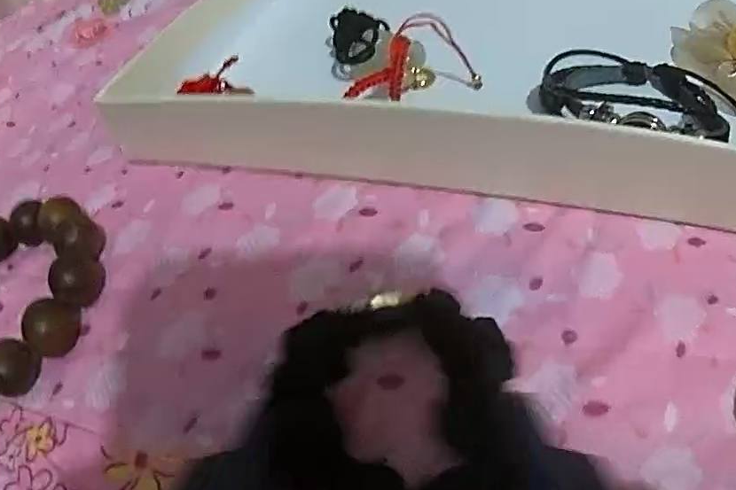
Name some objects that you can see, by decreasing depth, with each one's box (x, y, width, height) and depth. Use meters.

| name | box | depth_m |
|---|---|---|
| black hair tie | [329, 7, 60, 59] | 0.226 |
| red string bracelet | [344, 12, 139, 90] | 0.186 |

